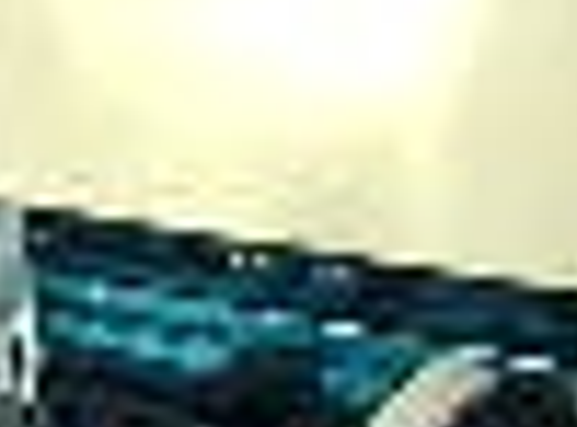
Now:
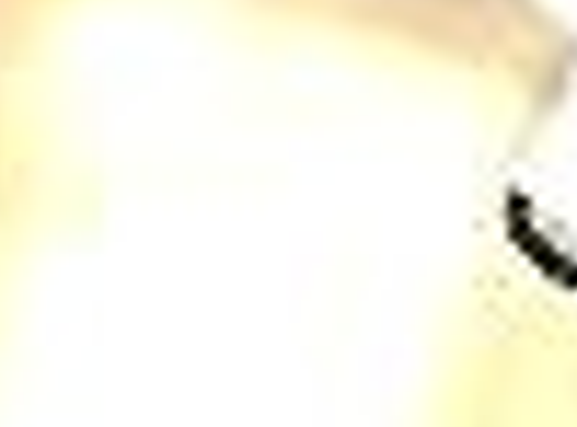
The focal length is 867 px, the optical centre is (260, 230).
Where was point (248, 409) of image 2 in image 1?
[242, 10]
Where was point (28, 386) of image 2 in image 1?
[70, 73]
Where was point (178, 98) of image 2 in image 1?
out of view
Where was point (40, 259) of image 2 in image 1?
out of view
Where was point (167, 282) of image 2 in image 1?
out of view
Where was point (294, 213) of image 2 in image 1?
out of view
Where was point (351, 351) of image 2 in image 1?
out of view
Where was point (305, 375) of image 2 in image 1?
out of view
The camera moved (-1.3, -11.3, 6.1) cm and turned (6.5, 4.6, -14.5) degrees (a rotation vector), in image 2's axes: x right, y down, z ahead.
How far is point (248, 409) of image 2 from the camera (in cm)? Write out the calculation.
In image 1: (242, 10)
Lens distortion: small
Corrected for the turn = (242, 10) rotated by (-6.5, -4.6, 14.5) degrees = (216, 105)
Parallax in y = 105 - 409 = -304 px
Pixels from centre = 105 - 230 = -125 px
Depth = (focal length * move down - pixels from centre * move ahead) / parallax = (867 * (-11.3) - (-125) * 6.1) / (-304) = (-9797.1 - (-762.5)) / (-304) = -9034.6 / (-304) = 29.7 cm
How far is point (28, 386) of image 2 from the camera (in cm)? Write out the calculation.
In image 1: (70, 73)
Lens distortion: too large to triangulate
Estimated depth: about 33.1 cm
